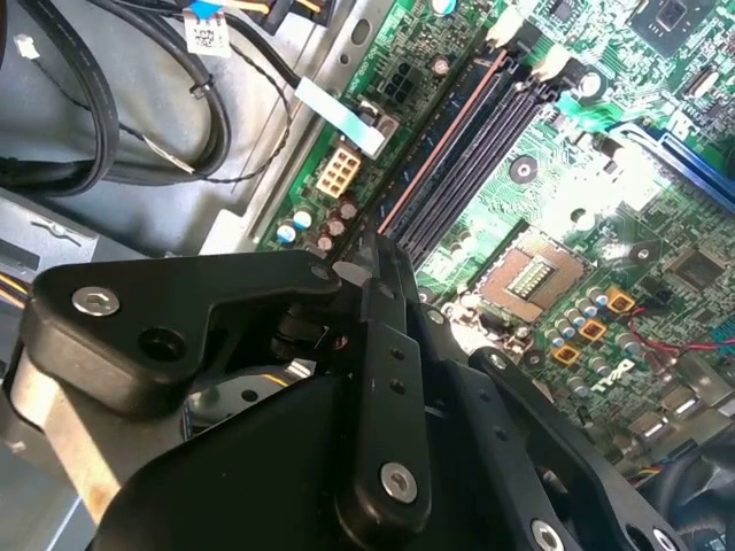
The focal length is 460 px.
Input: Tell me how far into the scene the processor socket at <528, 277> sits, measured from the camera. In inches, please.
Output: 8.5
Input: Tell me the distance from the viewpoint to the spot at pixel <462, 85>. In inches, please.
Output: 6.3
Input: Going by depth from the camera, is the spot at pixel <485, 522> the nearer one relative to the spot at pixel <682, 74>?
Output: yes
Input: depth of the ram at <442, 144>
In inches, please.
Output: 6.0
